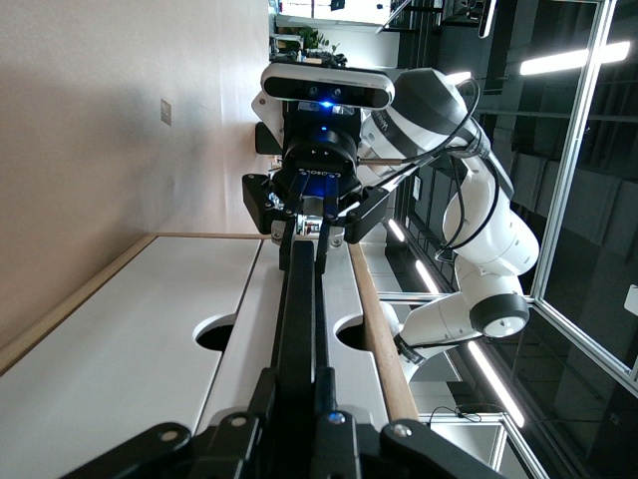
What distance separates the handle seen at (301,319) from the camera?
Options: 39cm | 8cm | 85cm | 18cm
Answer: 18cm
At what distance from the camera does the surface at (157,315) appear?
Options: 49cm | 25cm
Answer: 25cm
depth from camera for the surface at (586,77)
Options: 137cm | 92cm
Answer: 137cm
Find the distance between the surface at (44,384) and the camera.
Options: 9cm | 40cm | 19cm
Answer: 19cm
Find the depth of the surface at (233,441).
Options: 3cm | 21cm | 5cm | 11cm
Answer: 11cm
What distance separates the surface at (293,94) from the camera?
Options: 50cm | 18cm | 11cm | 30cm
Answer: 30cm
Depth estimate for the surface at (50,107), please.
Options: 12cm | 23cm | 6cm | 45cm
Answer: 23cm
